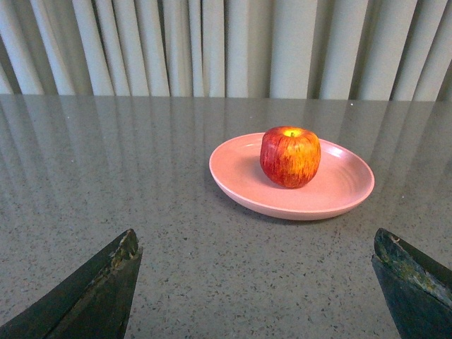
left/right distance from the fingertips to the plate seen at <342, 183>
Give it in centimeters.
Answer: Right 13.3 centimeters
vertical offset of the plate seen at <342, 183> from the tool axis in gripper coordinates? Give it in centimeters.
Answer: Down 11.1 centimeters
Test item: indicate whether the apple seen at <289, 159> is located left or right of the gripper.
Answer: Right
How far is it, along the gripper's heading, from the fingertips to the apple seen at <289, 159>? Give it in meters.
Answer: About 0.184 meters
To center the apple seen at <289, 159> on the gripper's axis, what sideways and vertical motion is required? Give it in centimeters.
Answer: Right 5.8 centimeters, down 6.4 centimeters
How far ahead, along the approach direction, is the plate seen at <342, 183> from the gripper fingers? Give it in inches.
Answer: About 8.3 inches
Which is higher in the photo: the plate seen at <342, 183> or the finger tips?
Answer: The plate seen at <342, 183>
